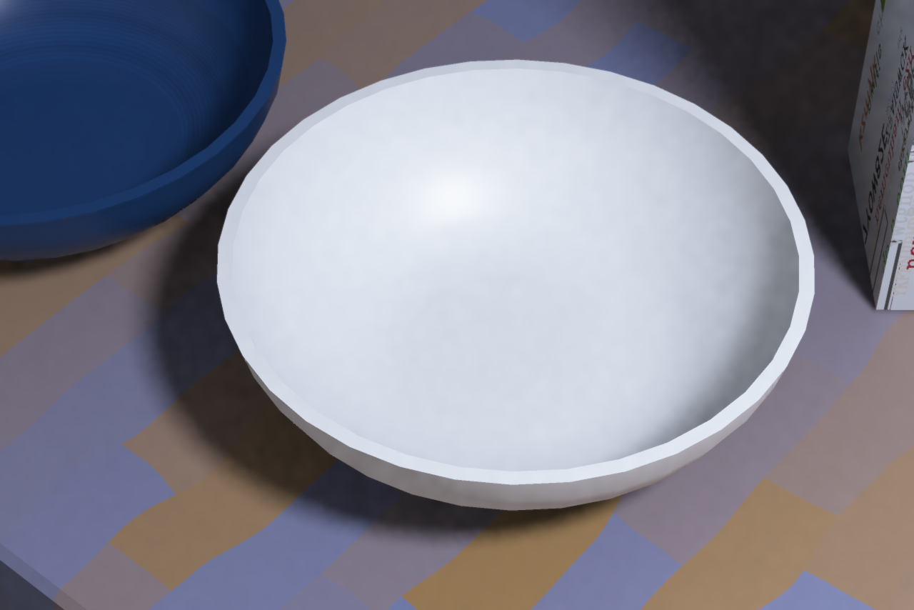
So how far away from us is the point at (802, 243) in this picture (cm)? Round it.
40 cm.

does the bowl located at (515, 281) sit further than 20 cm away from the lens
Yes.

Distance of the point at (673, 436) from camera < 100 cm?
Yes.

